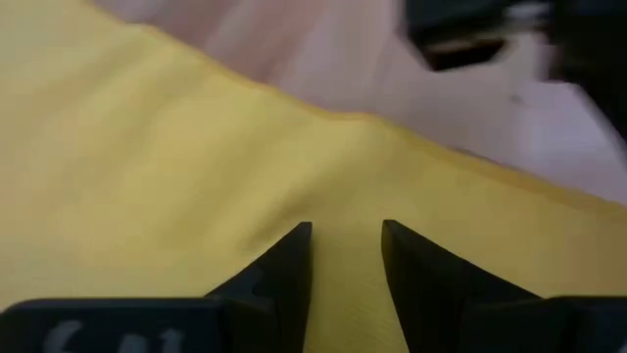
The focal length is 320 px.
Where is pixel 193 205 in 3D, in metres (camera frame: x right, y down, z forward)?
(-0.048, 0.010, 0.125)

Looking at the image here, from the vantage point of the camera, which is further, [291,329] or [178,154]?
[178,154]

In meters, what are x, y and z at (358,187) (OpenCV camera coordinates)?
(0.017, 0.003, 0.131)

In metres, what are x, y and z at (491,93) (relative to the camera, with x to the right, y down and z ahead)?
(0.097, -0.048, 0.175)

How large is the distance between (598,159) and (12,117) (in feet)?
0.906

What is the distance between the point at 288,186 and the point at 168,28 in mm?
112

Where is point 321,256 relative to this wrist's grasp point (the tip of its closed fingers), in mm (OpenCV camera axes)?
(-8, 9, 8)

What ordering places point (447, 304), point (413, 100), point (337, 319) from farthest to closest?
1. point (413, 100)
2. point (337, 319)
3. point (447, 304)

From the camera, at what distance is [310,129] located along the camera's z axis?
14.1cm

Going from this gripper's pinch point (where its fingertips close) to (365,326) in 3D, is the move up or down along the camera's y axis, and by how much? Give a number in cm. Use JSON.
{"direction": "down", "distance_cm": 3.1}

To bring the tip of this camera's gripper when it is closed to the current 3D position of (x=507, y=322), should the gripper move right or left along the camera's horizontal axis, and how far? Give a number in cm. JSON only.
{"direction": "right", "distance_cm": 1.8}

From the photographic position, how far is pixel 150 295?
4.31 inches

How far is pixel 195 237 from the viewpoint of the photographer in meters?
0.119

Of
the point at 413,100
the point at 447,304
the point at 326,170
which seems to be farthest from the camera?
the point at 413,100

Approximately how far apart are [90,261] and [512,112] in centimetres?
20.7

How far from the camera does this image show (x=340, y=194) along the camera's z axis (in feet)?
0.421

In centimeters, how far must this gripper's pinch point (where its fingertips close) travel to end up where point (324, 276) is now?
1.8

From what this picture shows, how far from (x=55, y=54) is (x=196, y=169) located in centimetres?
9.6

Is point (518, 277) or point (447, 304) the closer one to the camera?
point (447, 304)

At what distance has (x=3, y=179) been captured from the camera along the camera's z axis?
0.401 feet

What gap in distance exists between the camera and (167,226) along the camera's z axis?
0.121m

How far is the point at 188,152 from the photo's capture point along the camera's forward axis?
0.135m

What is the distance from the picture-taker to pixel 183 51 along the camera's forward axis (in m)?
0.158

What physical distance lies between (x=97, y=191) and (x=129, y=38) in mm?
83

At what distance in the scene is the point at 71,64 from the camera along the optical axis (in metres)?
0.150

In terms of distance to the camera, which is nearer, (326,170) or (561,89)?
(326,170)

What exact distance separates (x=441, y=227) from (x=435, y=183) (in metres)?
0.020
